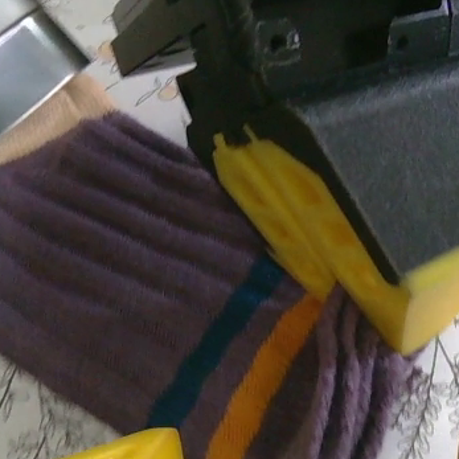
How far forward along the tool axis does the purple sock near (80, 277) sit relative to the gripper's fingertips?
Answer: 7.1 cm
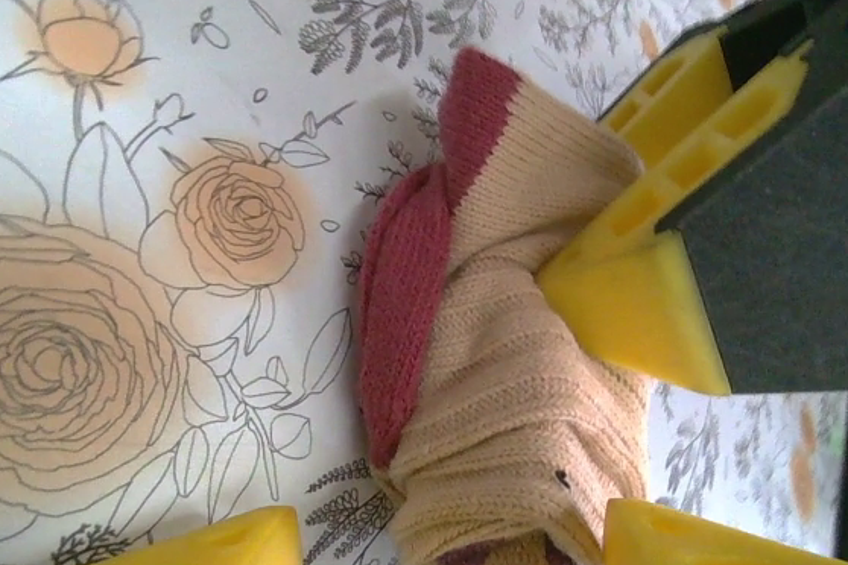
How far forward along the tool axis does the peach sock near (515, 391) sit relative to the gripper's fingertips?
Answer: 1.9 cm
